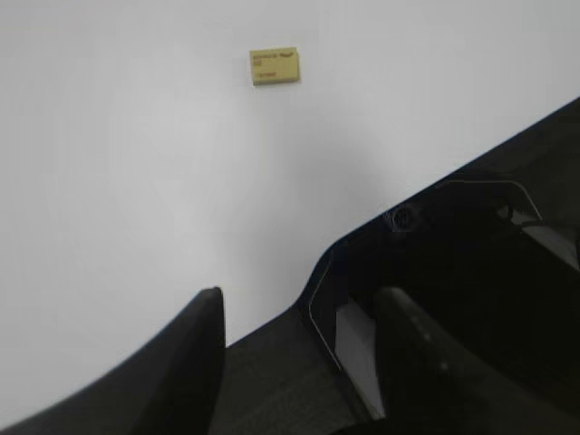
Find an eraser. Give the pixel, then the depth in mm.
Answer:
[274,66], 300 mm

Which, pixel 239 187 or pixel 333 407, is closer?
pixel 239 187

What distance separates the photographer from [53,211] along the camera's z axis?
30.7 cm

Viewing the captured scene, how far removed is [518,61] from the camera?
0.314m

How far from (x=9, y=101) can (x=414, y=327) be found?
1.034 ft

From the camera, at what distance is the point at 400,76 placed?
0.312 meters

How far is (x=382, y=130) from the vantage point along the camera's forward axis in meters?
0.313

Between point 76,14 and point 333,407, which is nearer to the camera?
point 76,14

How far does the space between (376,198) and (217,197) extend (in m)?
0.112

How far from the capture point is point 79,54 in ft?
1.000

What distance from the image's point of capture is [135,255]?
30.9cm

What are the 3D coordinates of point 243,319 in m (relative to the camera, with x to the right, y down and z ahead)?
(-0.033, 0.083, 0.313)

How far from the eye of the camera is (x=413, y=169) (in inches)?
12.39

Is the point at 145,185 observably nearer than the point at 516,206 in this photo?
Yes

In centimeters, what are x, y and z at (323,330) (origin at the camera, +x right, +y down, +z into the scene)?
(7.2, 28.0, 96.7)

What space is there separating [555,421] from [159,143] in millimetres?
285

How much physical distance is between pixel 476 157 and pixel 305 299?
2.352 ft

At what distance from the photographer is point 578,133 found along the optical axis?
1.066 m
